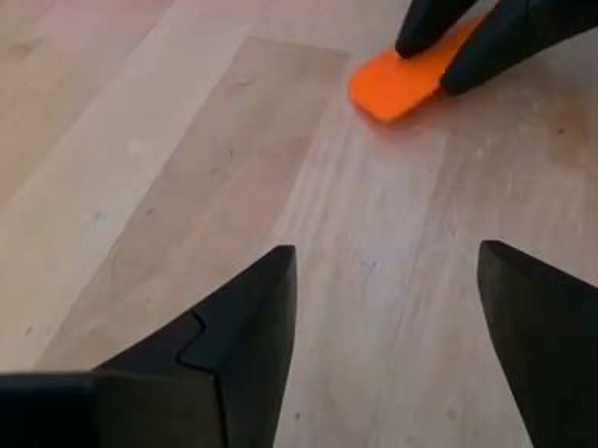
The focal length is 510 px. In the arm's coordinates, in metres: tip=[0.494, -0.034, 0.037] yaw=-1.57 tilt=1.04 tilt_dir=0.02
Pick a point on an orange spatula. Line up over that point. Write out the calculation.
Orange spatula: pixel (392, 81)
Where the gripper would land: (377, 333)
Gap right in the image ≈ 0.010 m
Gap up in the image ≈ 0.096 m
Image right, in the arm's axes = (cos(yaw), sin(yaw)) = (cos(-1.57), sin(-1.57)) = (0.001, -1.000)
Image up, in the arm's axes = (-sin(yaw), cos(yaw)) = (1.000, 0.001)
Move = gap right * image right + gap up * image up = 0.010 * (0.001, -1.000) + 0.096 * (1.000, 0.001) = (0.096, -0.010) m
Target = tip + move = (0.494, -0.034) + (0.096, -0.010) = (0.590, -0.044) m
Length of the move = sqrt(0.096^2 + (-0.010)^2) = 0.097 m
Already lined up (within 0.02 m)? 0.097 >= 0.02, so no
